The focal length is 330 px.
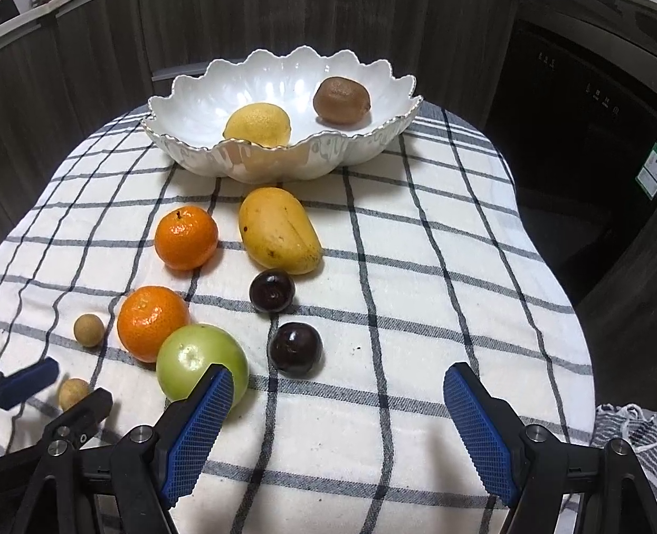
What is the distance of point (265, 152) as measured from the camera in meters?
0.213

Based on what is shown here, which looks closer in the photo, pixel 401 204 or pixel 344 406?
pixel 344 406

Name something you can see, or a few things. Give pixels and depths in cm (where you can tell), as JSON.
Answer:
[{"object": "green fruit", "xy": [201, 362]}, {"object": "checked cloth", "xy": [438, 285], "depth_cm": 21.4}]

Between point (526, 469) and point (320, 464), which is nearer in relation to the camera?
point (526, 469)

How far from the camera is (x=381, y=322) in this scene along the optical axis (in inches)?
7.69

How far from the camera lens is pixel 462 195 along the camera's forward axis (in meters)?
0.281

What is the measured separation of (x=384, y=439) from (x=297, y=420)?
4.6cm

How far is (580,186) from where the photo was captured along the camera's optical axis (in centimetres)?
40.4

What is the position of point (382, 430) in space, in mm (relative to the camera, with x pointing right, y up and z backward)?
(28, -85, -152)

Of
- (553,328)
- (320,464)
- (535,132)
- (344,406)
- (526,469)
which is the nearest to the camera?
(526,469)

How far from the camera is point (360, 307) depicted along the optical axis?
202 mm

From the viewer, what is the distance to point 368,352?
0.182 m

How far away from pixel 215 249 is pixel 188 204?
7.9cm

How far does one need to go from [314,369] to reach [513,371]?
0.123m

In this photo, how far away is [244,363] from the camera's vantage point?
149mm

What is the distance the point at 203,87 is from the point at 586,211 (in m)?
0.580

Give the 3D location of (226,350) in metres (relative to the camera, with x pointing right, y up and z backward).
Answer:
(-0.047, -0.038, -0.141)

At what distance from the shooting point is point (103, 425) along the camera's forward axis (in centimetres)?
14.0
